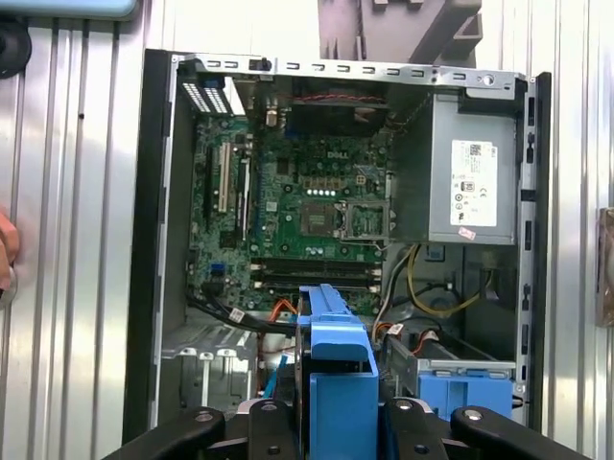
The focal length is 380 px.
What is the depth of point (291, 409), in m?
0.11
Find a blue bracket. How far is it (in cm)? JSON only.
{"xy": [342, 397], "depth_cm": 11.4}
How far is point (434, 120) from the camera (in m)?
0.35
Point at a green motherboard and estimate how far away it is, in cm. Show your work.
Pixel: (291, 210)
Opposite edges: (192, 209), (390, 222)
Span in pixels = sqrt((390 - 192)^2 + (222 - 209)^2) = 198 px
Real span ≈ 24.6 cm
Depth = focal length * real span / span in pixels = 380 * 24.6 / 198 = 47.2 cm
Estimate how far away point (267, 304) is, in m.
0.47
